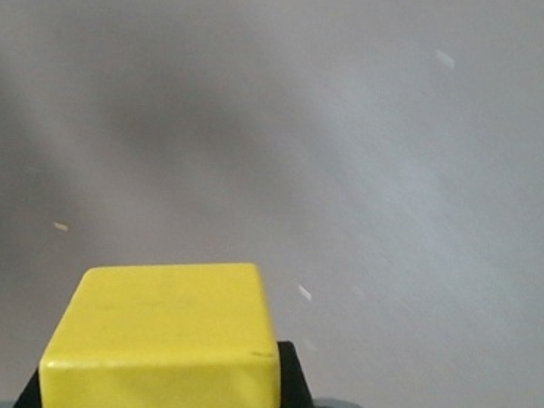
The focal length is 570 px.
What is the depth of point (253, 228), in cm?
37.9
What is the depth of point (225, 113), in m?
0.378
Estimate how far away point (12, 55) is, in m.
0.398
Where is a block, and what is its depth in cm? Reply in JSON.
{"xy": [158, 368], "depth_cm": 11.6}
